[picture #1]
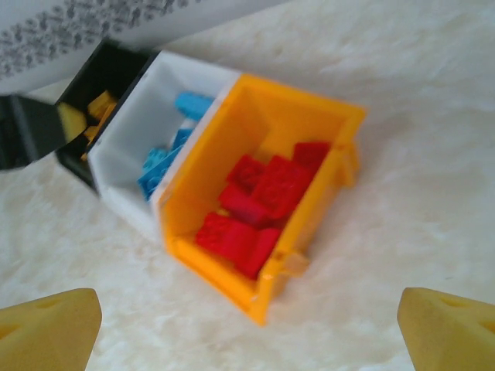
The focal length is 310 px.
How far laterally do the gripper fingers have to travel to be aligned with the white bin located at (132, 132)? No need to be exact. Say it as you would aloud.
Thirteen centimetres to the left.
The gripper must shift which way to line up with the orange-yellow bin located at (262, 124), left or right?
Right.
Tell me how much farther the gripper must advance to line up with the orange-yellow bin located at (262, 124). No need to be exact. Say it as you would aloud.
Twenty-four centimetres.
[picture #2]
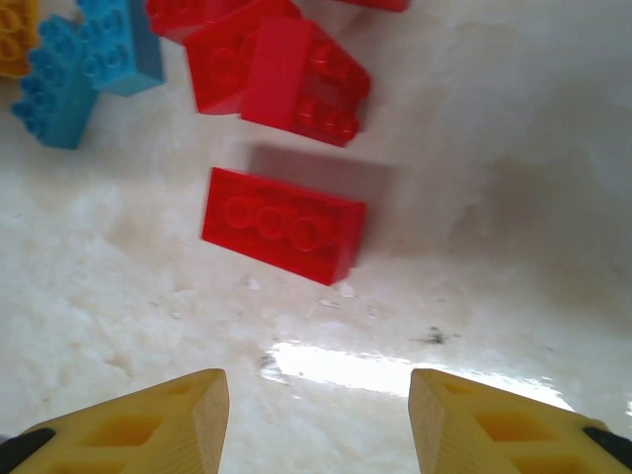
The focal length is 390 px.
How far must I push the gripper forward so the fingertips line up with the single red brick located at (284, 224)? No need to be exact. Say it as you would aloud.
Seven centimetres.
